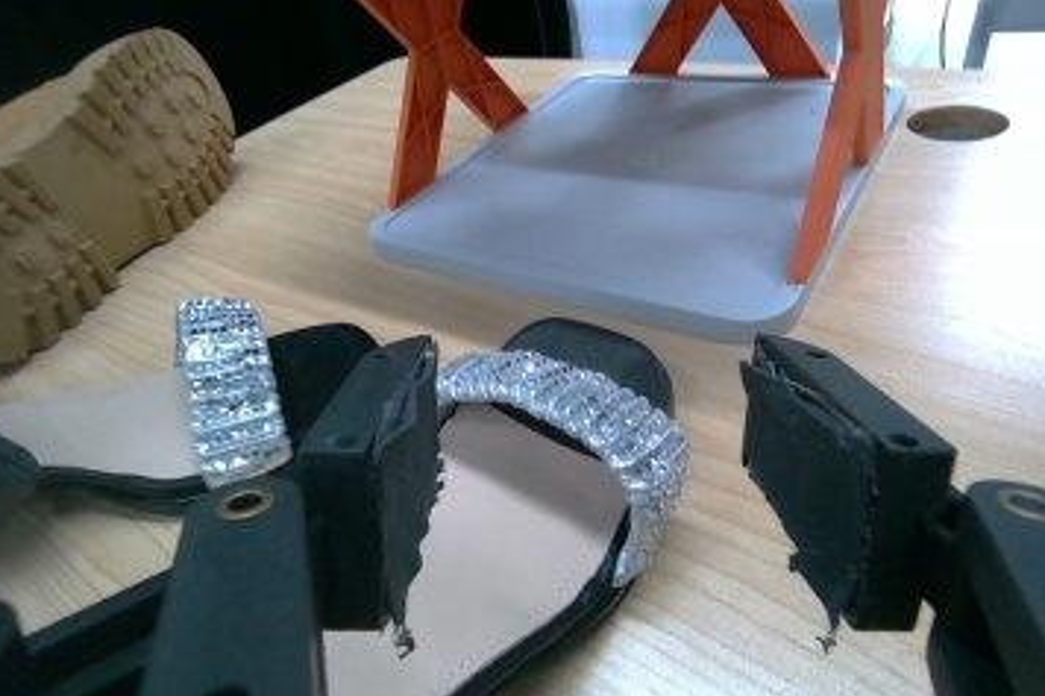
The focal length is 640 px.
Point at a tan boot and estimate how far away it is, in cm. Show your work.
Location: (66, 183)
Edges: (13, 104), (111, 289)
Apparent size = √((111 - 13)² + (289 - 104)²) = 209 px
Real size ≈ 12.6 cm
Distance from the camera = focal length · real size / apparent size = 640 · 12.6 / 209 = 38.6 cm
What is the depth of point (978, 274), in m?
0.262
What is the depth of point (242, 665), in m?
0.048
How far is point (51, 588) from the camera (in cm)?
22.6
